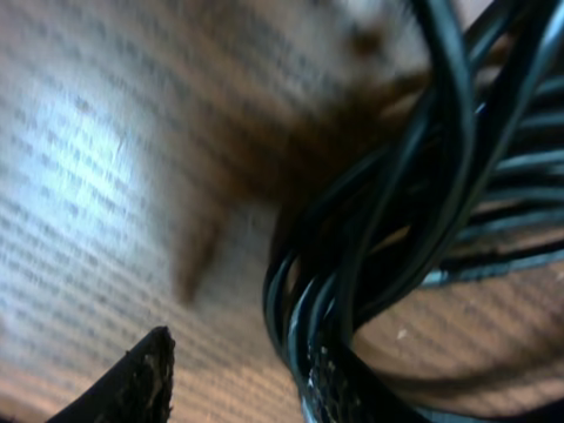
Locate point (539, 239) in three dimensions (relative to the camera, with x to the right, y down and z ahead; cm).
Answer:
(6.5, 0.7, 10.2)

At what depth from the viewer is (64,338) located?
0.107 metres

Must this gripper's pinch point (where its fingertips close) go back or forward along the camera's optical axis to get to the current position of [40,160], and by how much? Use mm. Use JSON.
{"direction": "back", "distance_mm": 17}

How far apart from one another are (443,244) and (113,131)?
7.7 cm

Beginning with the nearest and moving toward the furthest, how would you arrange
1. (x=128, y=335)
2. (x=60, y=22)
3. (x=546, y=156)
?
(x=60, y=22) → (x=546, y=156) → (x=128, y=335)

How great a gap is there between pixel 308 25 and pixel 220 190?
3.8 cm

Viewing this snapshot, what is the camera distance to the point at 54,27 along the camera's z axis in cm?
6.5

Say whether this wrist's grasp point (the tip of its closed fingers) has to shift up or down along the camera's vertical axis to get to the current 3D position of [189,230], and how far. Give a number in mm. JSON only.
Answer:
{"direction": "up", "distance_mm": 29}

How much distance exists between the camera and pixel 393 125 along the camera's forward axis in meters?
0.082

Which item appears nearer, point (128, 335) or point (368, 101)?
point (368, 101)

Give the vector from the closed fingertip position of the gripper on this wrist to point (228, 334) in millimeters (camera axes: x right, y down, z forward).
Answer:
(-6, 3, 18)

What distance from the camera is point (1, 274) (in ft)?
0.304

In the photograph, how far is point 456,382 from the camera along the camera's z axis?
136mm

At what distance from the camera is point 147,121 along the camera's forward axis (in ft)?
0.250

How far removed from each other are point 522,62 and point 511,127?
1.2cm

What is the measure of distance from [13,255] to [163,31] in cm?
6.8

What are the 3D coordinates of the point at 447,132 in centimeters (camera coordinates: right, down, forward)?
(3.2, -1.6, 7.8)

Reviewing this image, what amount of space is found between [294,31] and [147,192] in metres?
0.046

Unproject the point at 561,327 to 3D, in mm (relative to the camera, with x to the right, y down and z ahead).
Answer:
(85, 35, 124)

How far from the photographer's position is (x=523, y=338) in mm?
126

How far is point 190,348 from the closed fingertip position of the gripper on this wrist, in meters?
0.028

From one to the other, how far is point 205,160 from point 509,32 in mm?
63

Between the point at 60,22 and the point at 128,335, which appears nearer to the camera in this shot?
the point at 60,22

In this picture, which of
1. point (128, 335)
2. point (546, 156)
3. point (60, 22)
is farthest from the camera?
point (128, 335)

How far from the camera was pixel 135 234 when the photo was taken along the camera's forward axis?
9.0 cm

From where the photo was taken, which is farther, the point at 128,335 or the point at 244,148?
the point at 128,335

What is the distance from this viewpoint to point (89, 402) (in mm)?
56
